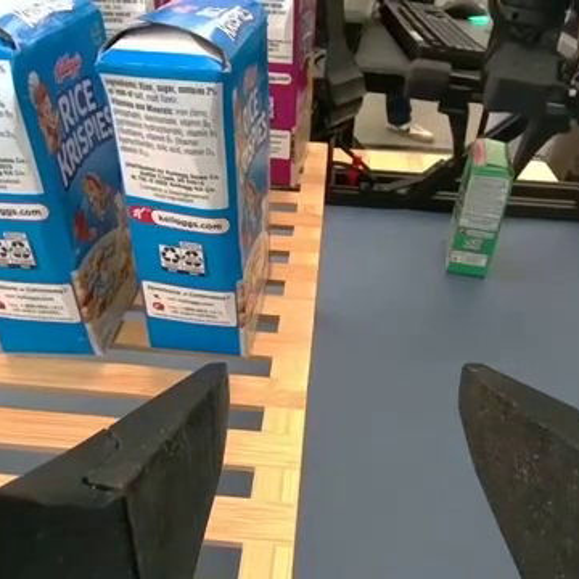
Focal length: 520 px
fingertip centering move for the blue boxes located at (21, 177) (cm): left: 9.8, then up: 3.4
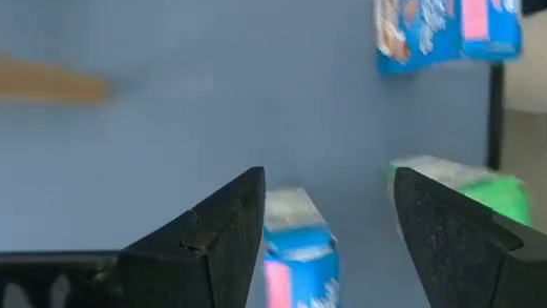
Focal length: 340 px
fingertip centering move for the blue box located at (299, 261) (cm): left: 1.0, then down: 6.5
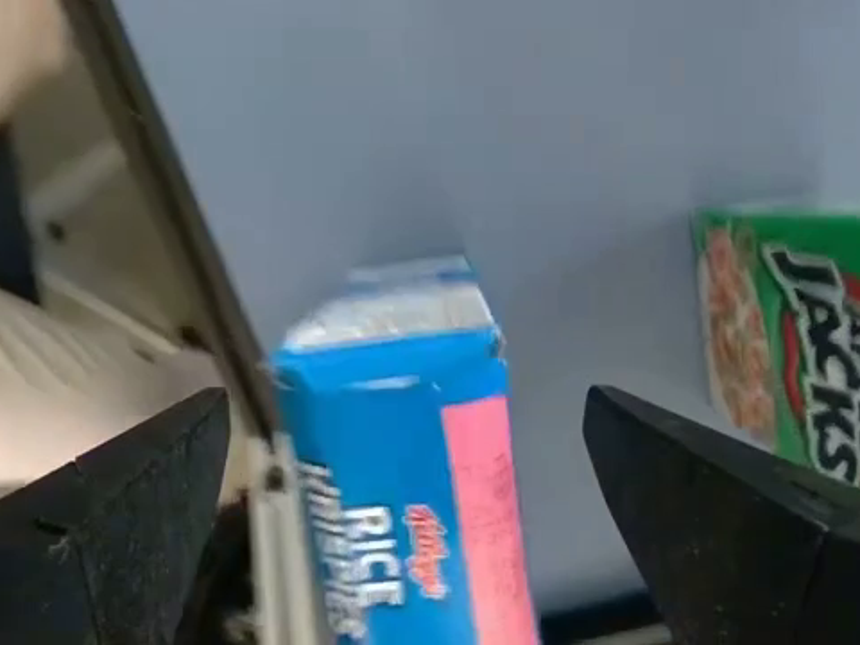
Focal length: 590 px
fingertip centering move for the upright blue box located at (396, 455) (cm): left: 0.4, then down: 0.6
